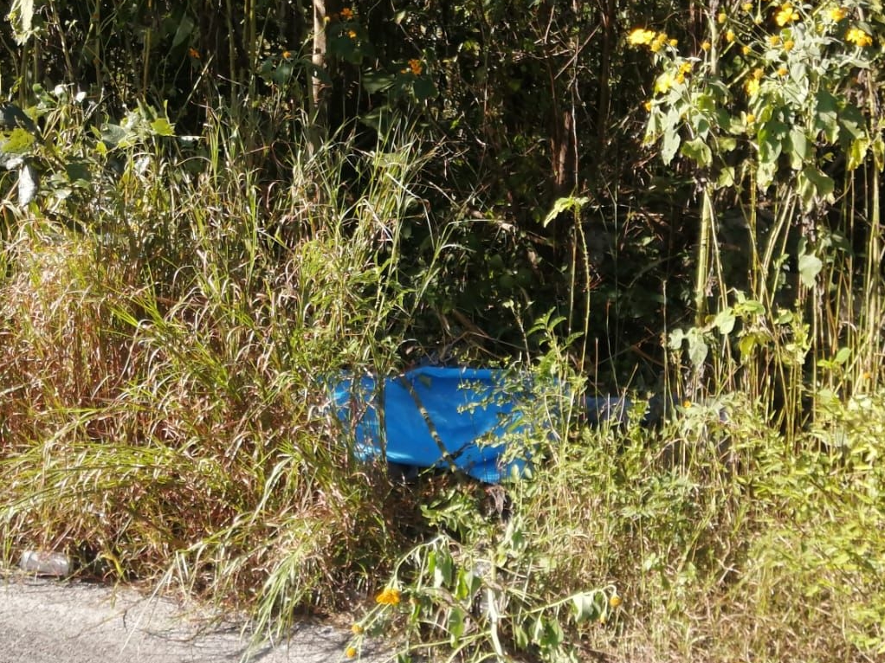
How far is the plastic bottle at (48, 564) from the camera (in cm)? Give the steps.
Edges: (19, 562), (71, 566)
True size ≈ 17.3 cm
Size in pixels = sqrt((71 - 19)^2 + (566 - 562)^2) = 52 px
Focal length ≈ 1180 px
Depth = focal length * true size / size in pixels = 1180 * 17.3 / 52 = 392.6 cm
